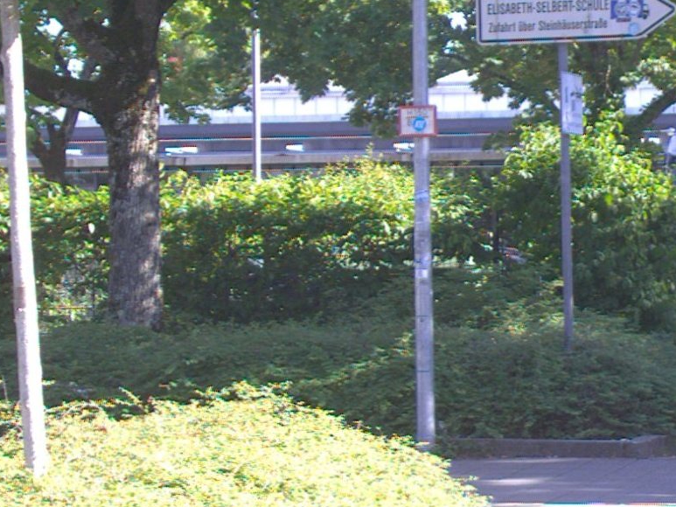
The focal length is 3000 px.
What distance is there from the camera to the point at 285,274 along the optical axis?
75.9 feet

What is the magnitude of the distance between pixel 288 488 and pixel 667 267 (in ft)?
32.4

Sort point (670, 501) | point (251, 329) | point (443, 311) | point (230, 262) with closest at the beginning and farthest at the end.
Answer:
1. point (670, 501)
2. point (443, 311)
3. point (251, 329)
4. point (230, 262)

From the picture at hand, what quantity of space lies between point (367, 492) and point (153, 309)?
884 centimetres

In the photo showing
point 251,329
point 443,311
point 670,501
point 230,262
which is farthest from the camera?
point 230,262

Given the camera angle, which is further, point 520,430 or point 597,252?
point 597,252

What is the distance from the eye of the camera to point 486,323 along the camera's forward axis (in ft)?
70.3

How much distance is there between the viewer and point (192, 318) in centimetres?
2224

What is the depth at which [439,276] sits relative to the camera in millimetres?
23004

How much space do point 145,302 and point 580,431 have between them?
419 centimetres

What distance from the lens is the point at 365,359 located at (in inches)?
785

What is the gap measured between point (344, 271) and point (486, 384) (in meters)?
3.94

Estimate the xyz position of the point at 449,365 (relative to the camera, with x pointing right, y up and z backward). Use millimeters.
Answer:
(710, -710, -19008)

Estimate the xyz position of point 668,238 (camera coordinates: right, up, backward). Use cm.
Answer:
(245, 11, -2218)

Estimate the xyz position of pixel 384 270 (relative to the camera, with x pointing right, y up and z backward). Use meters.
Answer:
(0.35, -0.13, -22.99)

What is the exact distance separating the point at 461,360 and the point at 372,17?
698 inches

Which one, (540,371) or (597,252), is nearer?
(540,371)

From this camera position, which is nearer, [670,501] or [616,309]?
[670,501]

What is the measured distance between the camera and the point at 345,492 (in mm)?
13252

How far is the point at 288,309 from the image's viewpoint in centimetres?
2322

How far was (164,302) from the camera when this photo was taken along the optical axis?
2216cm

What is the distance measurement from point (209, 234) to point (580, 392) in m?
4.85

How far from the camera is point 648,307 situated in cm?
2236
